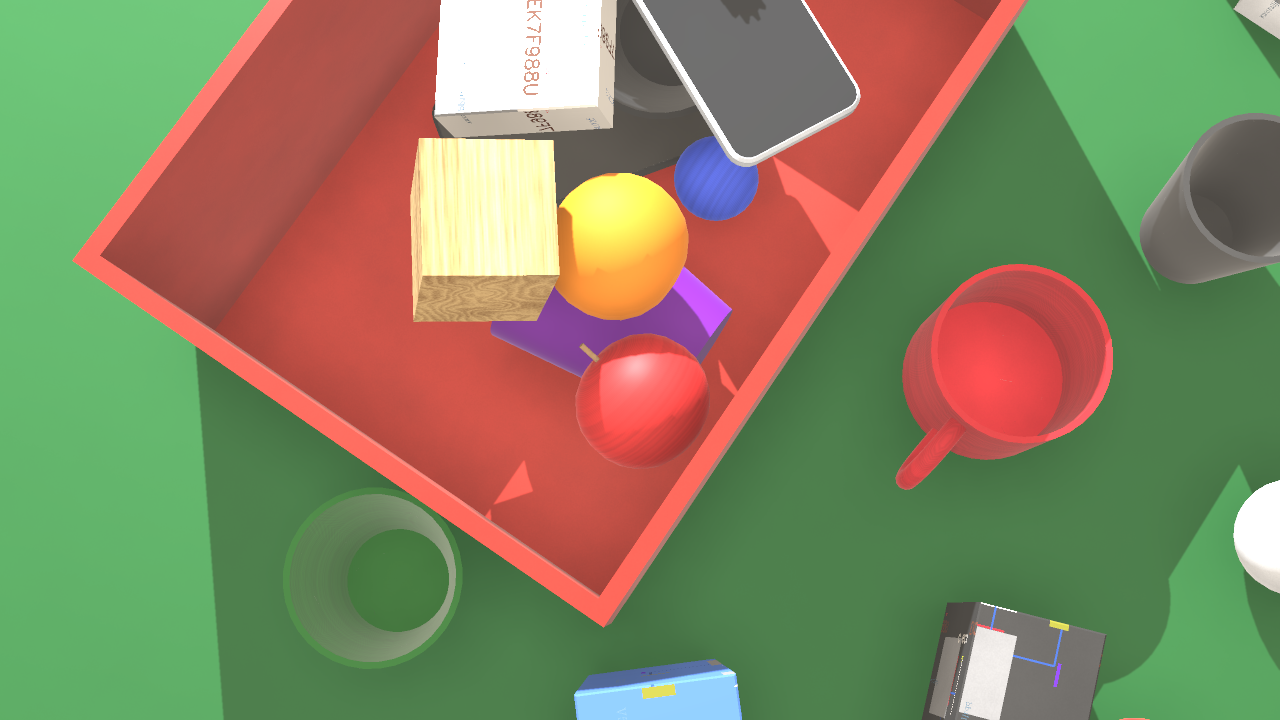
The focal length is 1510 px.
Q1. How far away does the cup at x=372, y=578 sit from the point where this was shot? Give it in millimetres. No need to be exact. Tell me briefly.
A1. 755 mm, roughly.

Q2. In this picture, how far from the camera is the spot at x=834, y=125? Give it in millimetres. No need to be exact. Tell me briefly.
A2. Depth: 794 mm.

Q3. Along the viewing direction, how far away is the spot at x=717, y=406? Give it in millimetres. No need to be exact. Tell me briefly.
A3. Looks like 770 mm.

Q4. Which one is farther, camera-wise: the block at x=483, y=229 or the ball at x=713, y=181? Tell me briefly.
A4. Probably the ball.

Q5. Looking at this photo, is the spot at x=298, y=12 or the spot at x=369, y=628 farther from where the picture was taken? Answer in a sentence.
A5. The spot at x=369, y=628 is more distant.

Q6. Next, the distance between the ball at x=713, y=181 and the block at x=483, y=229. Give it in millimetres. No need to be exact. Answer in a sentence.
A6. I get 170 mm.

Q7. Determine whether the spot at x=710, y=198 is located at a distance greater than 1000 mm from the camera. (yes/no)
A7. no

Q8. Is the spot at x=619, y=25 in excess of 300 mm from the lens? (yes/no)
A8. yes

